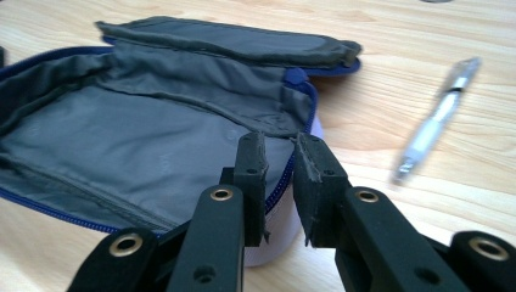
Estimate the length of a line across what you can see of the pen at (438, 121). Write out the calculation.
Actual size ≈ 1.2 cm
Edges: (428, 115), (444, 125)
Size in pixels = √((444 - 428)² + (125 - 115)²) = 19 px
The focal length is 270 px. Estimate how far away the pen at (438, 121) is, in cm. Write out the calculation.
Distance = focal length × actual size / size in pixels = 270 × 1.2 / 19 = 17.1 cm
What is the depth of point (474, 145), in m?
0.169
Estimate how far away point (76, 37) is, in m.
0.302
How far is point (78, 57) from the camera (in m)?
0.214
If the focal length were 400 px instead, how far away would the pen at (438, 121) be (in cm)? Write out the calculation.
Distance = focal length × actual size / size in pixels = 400 × 1.2 / 19 = 25.3 cm
